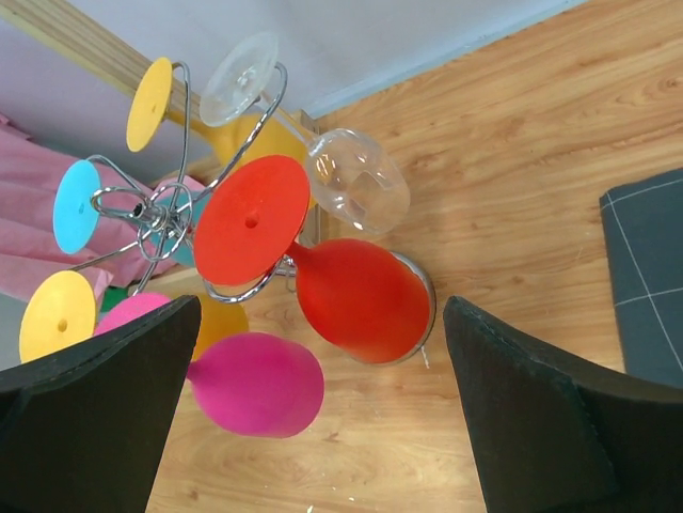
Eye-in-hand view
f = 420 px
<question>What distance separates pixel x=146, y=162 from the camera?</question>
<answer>34.6 in</answer>
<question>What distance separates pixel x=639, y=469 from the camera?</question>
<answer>2.3 in</answer>
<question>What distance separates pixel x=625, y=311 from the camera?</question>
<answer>14.9 in</answer>
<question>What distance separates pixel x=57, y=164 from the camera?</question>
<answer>30.3 in</answer>
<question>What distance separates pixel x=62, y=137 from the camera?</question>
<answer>31.5 in</answer>
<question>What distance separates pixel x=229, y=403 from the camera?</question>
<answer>8.5 in</answer>
